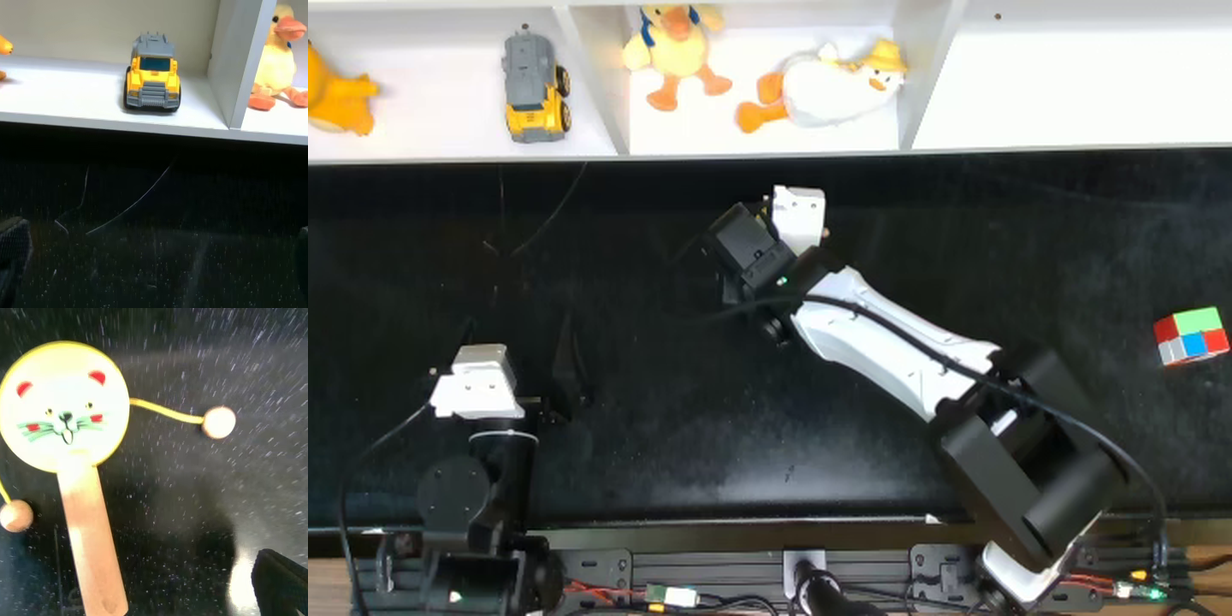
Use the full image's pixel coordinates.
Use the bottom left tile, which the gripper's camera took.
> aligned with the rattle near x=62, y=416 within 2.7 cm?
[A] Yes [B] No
B
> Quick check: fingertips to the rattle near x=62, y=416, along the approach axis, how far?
1.4 cm
